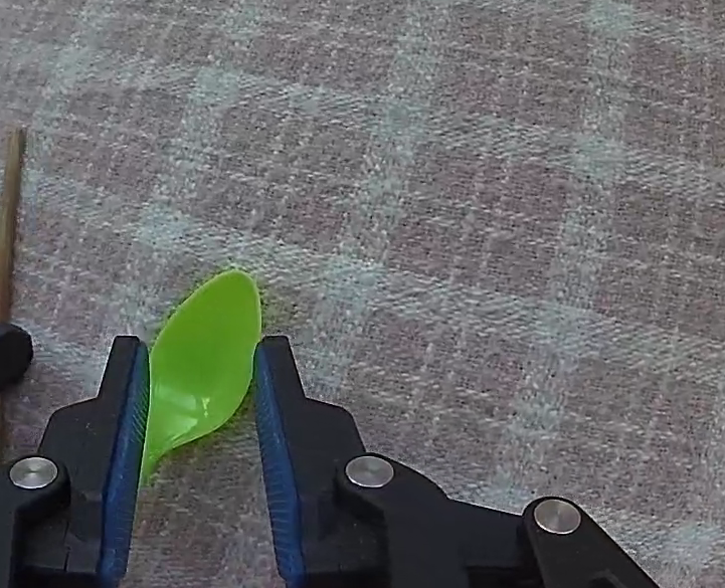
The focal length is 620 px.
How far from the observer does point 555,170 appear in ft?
0.45

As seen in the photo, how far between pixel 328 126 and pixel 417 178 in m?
0.03

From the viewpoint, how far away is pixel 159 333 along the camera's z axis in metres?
0.14

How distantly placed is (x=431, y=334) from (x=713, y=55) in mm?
102

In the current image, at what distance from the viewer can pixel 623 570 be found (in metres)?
0.07

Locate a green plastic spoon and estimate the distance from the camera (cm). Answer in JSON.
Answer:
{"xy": [202, 361], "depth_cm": 13.3}

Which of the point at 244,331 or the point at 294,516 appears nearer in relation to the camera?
the point at 294,516

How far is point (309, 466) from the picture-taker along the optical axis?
0.09 metres

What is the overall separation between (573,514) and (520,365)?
0.175 ft

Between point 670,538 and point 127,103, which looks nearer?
point 670,538

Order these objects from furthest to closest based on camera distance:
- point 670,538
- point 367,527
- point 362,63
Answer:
1. point 362,63
2. point 670,538
3. point 367,527

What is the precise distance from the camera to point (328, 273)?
0.14m

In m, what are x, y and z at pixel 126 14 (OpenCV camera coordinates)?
(-0.066, -0.081, 0.156)

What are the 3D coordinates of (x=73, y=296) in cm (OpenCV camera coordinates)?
(-7.3, 0.2, 14.6)

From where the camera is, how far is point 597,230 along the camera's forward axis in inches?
5.24

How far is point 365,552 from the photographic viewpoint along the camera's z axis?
3.01 inches

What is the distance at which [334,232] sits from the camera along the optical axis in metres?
0.14

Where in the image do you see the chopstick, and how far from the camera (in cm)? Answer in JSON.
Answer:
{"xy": [6, 251], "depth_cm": 14.9}

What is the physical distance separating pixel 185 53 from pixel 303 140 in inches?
1.70
